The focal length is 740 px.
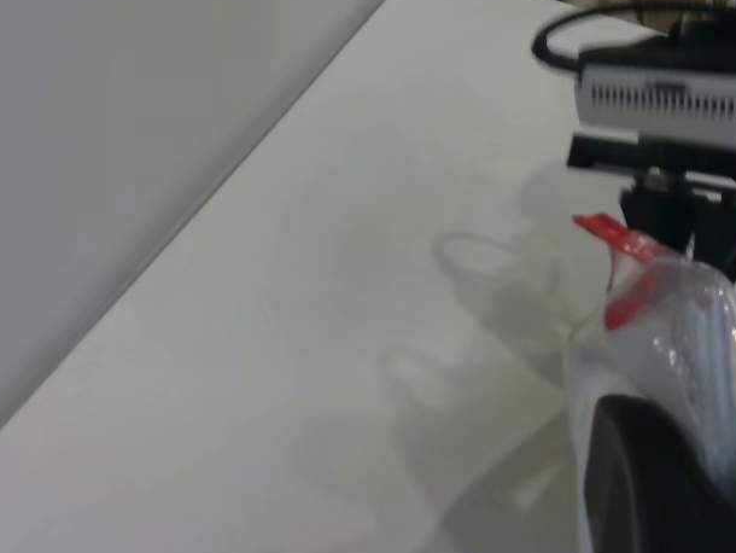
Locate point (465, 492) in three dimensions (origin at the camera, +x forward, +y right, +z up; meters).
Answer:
(0.335, 0.044, -0.098)

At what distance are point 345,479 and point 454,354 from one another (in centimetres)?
9.8

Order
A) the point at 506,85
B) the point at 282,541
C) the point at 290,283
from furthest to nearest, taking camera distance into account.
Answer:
the point at 506,85
the point at 290,283
the point at 282,541

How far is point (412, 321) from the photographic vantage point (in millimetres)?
408

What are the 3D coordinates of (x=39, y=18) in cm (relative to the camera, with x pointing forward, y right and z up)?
(31.0, -13.6, 10.7)

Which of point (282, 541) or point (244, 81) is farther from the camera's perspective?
point (244, 81)

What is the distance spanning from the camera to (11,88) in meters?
0.310

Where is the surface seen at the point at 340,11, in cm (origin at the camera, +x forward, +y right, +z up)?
(59.5, -2.2, 21.2)

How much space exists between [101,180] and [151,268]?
0.175 feet

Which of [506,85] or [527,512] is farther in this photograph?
[506,85]

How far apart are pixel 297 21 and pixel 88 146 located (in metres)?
0.218

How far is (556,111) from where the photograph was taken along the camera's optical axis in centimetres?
59.6

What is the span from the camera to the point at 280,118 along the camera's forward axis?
0.537 metres

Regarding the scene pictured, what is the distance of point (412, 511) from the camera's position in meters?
0.325

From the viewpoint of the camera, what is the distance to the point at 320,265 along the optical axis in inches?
16.93

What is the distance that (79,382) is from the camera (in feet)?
1.146

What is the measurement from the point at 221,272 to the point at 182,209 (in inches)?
2.73

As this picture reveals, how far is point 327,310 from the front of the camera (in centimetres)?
40.4

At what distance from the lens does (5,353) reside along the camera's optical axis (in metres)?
0.365

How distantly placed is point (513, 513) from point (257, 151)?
0.952 feet

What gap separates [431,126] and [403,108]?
0.029m

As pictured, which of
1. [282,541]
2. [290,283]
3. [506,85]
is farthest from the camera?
[506,85]

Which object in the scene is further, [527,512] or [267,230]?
[267,230]
